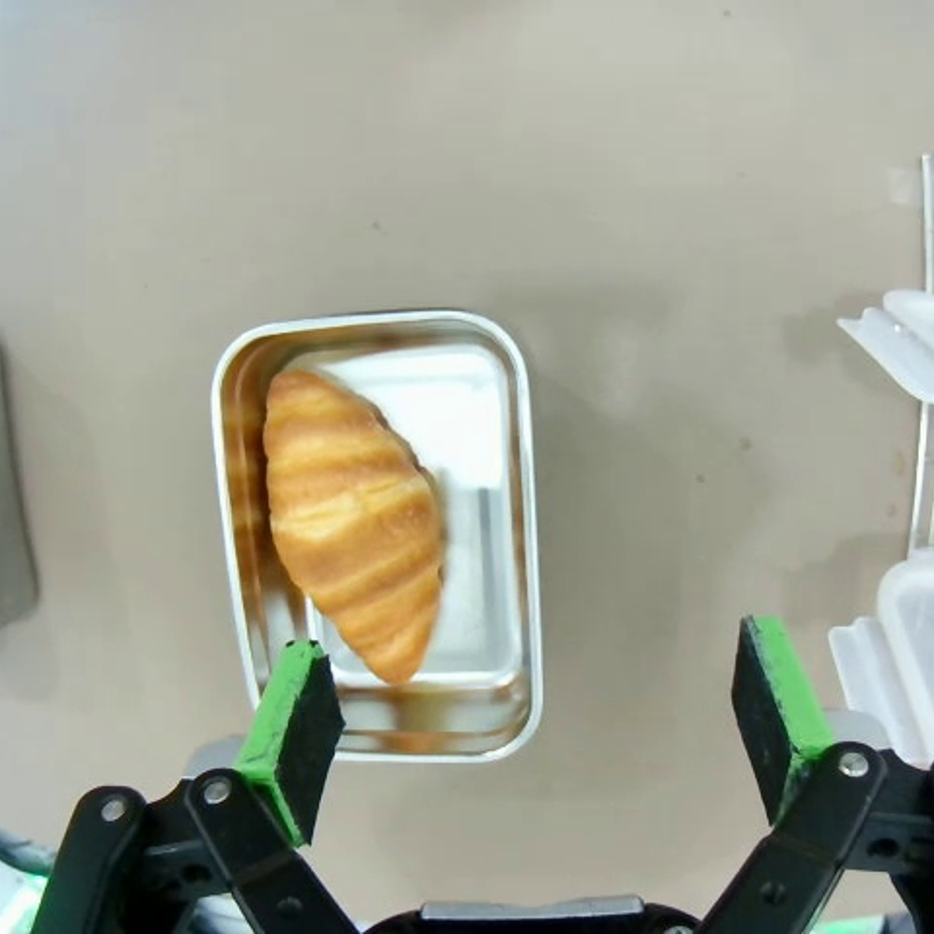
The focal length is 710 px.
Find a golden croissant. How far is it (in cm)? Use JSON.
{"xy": [355, 510], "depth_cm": 27.7}
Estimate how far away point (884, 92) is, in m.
0.276
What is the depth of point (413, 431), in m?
0.316
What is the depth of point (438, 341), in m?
0.305
